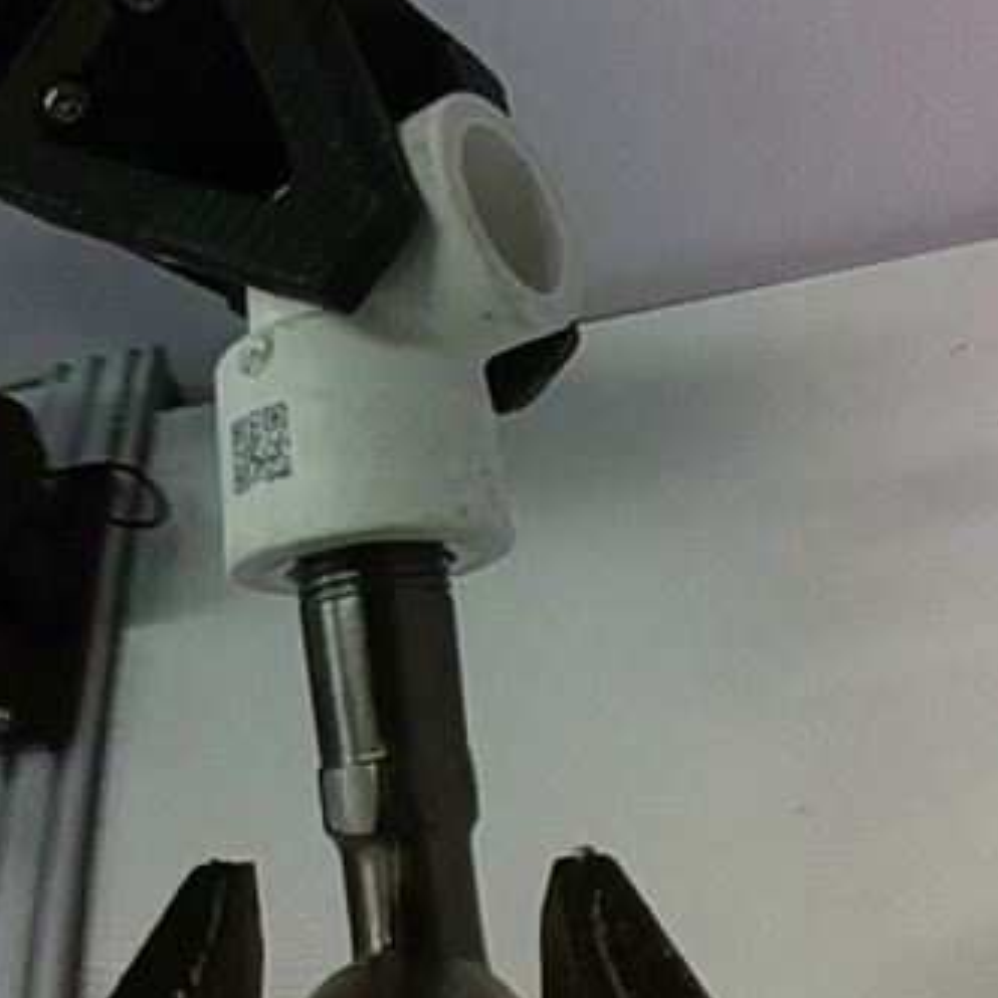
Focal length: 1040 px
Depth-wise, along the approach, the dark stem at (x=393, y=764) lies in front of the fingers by 1.0 inches.
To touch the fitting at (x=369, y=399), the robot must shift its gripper 0.2 inches left, 1.2 inches up and 2.0 inches forward.
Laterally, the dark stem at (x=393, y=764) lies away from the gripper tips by 0.1 inches left.
